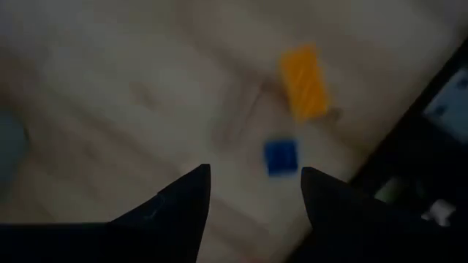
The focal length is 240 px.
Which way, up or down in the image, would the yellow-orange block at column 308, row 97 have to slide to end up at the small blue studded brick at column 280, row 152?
down

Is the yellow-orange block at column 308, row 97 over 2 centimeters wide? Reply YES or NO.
YES

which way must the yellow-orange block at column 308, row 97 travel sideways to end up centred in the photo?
left

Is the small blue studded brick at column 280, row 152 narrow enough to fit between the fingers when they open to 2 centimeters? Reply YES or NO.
NO

